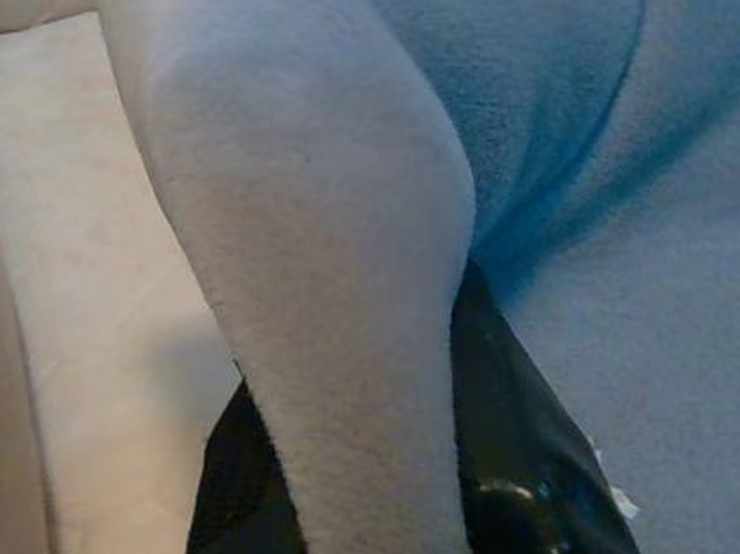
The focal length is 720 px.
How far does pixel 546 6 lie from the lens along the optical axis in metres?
0.089

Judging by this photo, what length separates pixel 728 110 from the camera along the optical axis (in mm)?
108

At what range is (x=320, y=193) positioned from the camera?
0.060 meters

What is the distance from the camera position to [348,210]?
0.060 m

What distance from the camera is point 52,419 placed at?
15.17 inches

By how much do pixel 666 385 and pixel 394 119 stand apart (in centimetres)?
5.2

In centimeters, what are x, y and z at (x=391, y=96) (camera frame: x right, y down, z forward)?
(0.2, -1.7, 6.8)

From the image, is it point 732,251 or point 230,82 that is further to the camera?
point 732,251

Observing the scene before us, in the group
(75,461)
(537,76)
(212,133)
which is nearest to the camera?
(212,133)

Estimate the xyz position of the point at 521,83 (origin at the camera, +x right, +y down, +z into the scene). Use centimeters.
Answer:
(1.8, -2.3, 8.8)

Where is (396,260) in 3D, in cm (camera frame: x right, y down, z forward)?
(0.2, -0.1, 6.2)

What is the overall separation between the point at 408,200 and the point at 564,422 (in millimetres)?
23

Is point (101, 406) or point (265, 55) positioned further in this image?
point (101, 406)

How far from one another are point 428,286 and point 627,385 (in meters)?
0.043

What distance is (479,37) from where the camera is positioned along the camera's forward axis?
3.27 inches

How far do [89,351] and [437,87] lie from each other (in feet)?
1.286

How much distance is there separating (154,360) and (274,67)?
1.231ft

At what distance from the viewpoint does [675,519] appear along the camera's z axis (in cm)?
8.4

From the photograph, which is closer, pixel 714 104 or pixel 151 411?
pixel 714 104

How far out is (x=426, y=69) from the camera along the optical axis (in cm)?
7.9

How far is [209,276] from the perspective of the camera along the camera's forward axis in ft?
0.204

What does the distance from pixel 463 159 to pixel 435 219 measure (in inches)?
0.43

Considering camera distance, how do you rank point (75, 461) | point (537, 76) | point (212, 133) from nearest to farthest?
point (212, 133) → point (537, 76) → point (75, 461)
